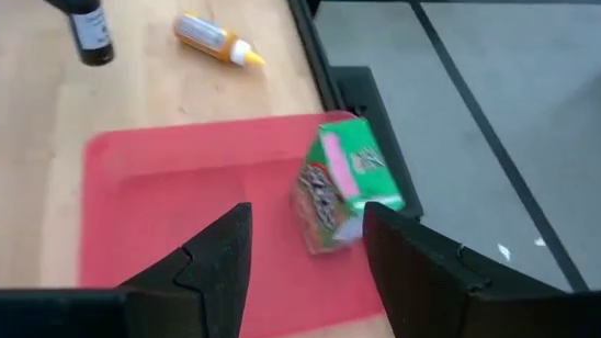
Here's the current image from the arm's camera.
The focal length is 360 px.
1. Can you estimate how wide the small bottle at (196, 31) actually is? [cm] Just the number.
3.3
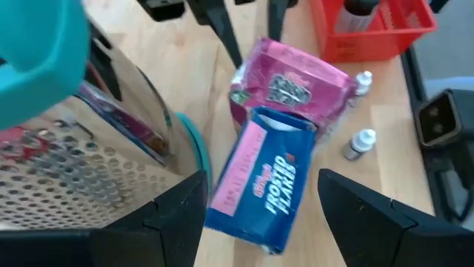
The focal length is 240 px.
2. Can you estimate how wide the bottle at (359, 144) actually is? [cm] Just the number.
1.8
